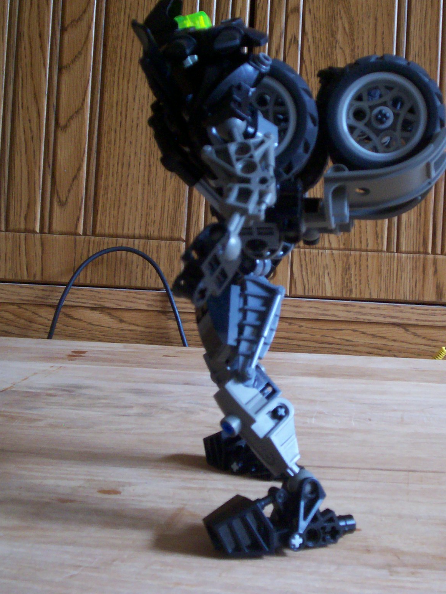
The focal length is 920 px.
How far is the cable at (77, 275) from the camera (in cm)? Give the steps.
Opposite edges: (46, 338), (186, 338)
True size ≈ 13.5 cm
Apparent size = 186 − 46 = 140 px
Depth = focal length × true size / apparent size = 920 × 13.5 / 140 = 88.7 cm
